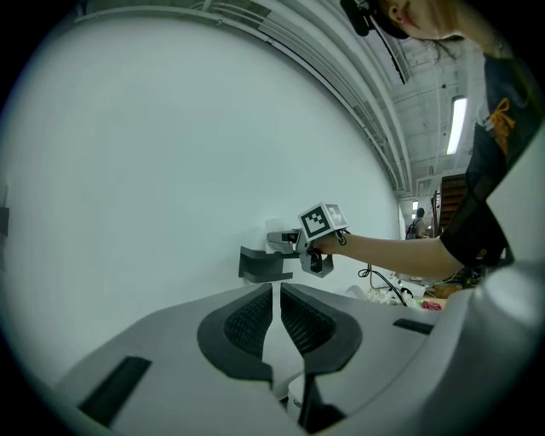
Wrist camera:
camera range to the holder located at (260, 264) ... 0.410 m
measured depth of the spot at pixel (195, 232) ... 0.315 m
measured depth of the spot at pixel (370, 282) ... 0.983 m
estimated depth of the spot at pixel (214, 106) ... 0.348 m
camera range to the spot at pixel (266, 217) ... 0.448 m
the spot at pixel (238, 264) camera range ... 0.379 m
the spot at pixel (313, 163) range from camera ... 0.630 m
